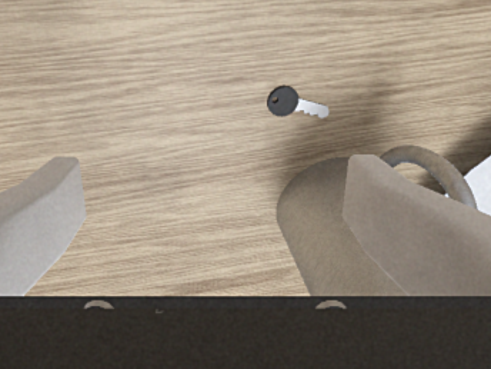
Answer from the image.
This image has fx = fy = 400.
tip-to-key offset:
4.7 cm right; 0.2 cm up; 11.5 cm forward
the point at <19, 95> from gripper fingertips:
13.7 cm
